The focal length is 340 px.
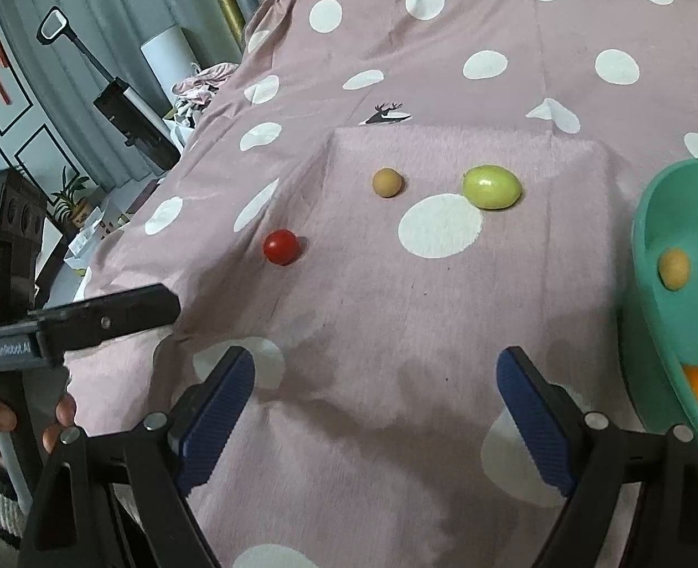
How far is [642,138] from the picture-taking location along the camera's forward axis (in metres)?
0.230

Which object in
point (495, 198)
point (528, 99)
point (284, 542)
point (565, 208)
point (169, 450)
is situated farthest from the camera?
point (528, 99)

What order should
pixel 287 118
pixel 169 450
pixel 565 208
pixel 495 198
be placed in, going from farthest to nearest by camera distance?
pixel 287 118
pixel 495 198
pixel 565 208
pixel 169 450

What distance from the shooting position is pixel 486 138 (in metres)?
0.267

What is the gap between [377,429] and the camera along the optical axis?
187 mm

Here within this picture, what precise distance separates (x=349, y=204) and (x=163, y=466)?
0.283 meters

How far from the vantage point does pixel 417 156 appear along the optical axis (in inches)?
11.89

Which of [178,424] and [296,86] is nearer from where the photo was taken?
[178,424]

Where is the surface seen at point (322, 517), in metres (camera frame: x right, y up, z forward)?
(-0.017, -0.127, 0.153)

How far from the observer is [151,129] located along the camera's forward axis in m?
1.147

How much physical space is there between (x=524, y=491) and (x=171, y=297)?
0.609 ft

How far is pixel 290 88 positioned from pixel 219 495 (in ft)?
1.995

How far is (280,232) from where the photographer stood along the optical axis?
0.945 ft

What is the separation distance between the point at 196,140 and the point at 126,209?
4.648ft

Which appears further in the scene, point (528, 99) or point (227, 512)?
point (528, 99)

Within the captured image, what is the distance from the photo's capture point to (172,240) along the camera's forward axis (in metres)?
0.385

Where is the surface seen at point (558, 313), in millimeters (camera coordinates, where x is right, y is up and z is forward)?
(119, -19, 168)

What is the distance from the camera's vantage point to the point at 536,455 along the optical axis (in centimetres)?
7.5

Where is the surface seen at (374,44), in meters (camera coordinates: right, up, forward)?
(0.035, 0.410, 0.479)

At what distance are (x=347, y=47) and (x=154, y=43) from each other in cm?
81.7

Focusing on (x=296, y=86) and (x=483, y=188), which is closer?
(x=483, y=188)

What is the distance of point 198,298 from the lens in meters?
0.263

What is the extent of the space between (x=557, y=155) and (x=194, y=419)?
0.300 metres
